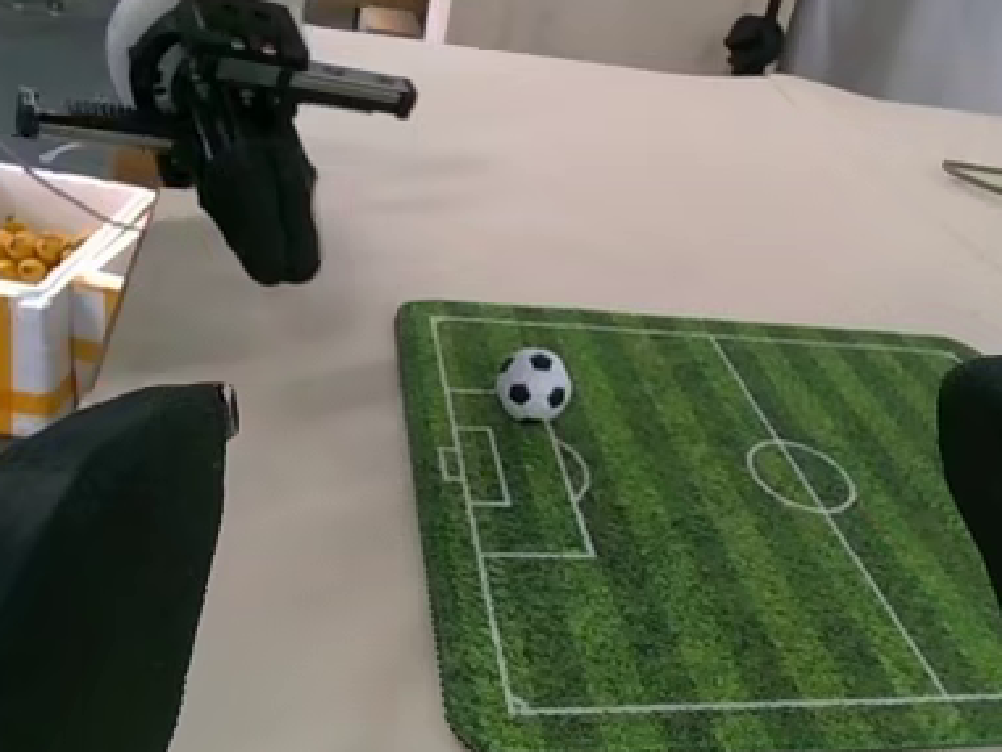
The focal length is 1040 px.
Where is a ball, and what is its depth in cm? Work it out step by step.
Position in the image: (532, 385)
Opposite edges: (498, 385), (572, 385)
Size in the image = 572 − 498 = 74 px
Real size ≈ 2.2 cm
Depth = focal length × real size ÷ size in the image = 1040 × 2.2 ÷ 74 = 30.9 cm
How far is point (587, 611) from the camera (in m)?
0.249
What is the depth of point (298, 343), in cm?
34.0
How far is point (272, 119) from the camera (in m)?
0.330
